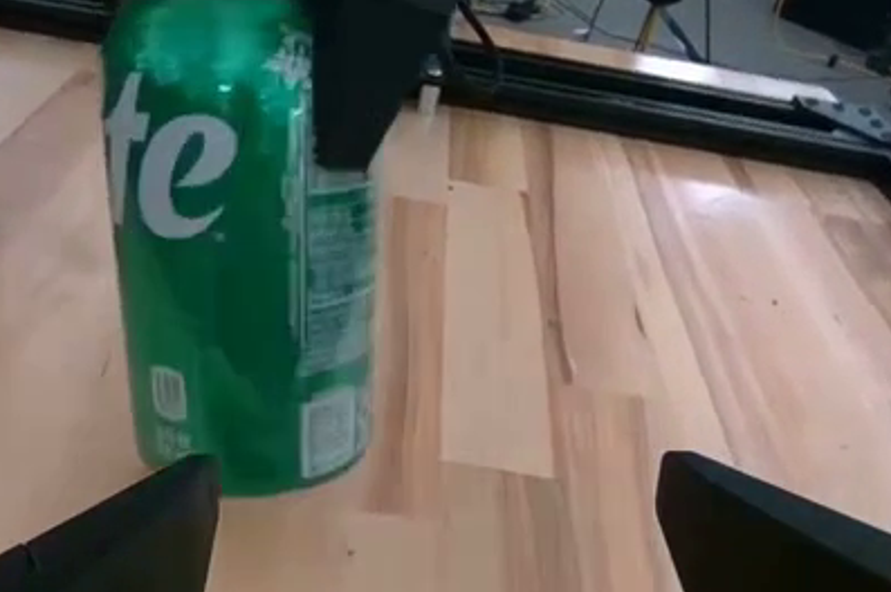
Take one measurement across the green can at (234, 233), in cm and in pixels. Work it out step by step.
Actual size ≈ 5.8 cm
Opposite edges: (115, 245), (374, 220)
Apparent size = √((374 - 115)² + (245 - 220)²) = 260 px
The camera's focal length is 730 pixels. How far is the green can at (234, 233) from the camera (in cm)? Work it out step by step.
Distance from the camera = focal length × actual size / apparent size = 730 × 5.8 / 260 = 16.3 cm
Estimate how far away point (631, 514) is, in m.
0.249
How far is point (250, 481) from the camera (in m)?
0.175
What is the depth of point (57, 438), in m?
0.237
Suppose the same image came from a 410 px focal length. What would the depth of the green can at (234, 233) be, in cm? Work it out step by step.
Distance from the camera = focal length × actual size / apparent size = 410 × 5.8 / 260 = 9.1 cm
